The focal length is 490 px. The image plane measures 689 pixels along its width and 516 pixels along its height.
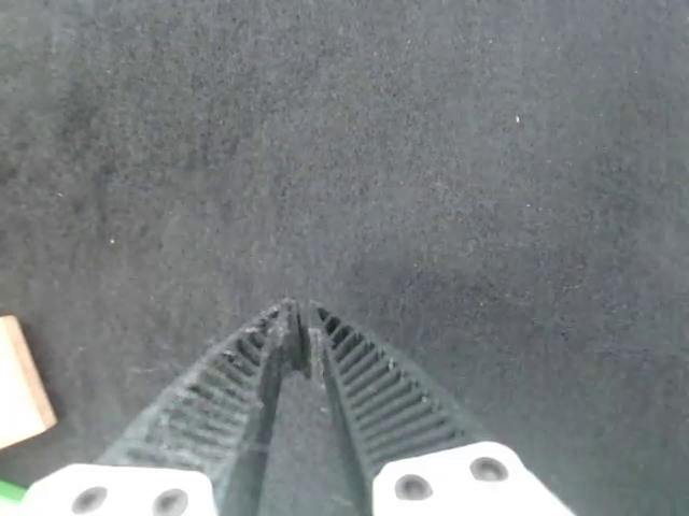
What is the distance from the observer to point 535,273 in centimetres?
17.0

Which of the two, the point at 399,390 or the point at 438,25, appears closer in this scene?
the point at 399,390

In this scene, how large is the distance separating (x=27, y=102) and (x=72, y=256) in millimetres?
54

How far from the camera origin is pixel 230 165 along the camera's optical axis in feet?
0.545

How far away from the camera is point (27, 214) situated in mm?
162

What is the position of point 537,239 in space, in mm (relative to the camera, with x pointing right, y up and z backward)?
(69, 4, -170)

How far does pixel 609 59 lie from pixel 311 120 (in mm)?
108

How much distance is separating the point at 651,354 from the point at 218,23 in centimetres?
18.9

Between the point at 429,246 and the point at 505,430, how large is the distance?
0.222 feet

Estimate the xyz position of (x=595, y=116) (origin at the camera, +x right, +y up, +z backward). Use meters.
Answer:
(0.091, 0.047, -0.173)

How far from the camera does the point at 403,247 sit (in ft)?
0.551

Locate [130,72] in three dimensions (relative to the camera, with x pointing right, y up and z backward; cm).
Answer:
(-7.0, 6.0, -16.6)

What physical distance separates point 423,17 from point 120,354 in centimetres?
15.4

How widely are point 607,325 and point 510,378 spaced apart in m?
0.039

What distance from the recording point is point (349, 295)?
0.545 ft

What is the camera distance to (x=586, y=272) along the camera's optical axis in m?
0.171

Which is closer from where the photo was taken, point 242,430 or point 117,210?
point 242,430

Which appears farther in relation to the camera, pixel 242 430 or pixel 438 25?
pixel 438 25

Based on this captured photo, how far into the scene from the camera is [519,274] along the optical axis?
6.68 inches

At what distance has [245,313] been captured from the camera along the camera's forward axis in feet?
0.538

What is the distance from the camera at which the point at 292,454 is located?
162 millimetres
